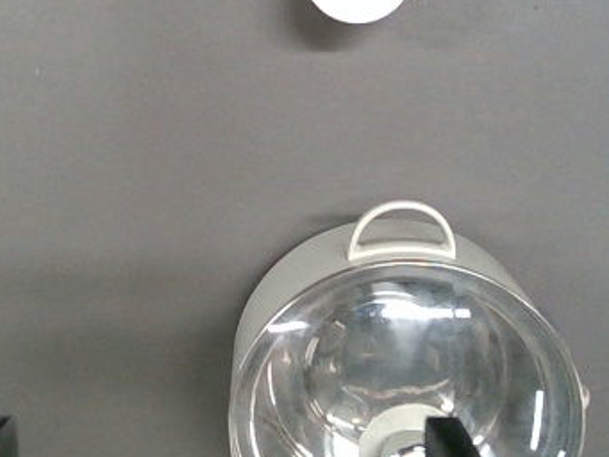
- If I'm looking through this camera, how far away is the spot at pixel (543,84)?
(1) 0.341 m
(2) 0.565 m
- 2
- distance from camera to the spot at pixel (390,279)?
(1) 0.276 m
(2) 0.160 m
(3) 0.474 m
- 3
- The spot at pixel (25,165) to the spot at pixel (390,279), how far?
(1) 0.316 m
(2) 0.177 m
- 1
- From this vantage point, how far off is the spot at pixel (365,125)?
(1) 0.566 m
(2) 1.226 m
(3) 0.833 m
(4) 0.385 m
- 1
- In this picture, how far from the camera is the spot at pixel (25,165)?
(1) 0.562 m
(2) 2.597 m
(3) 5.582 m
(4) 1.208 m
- 1
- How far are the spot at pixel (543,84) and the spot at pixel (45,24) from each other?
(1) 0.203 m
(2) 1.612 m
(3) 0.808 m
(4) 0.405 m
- 4
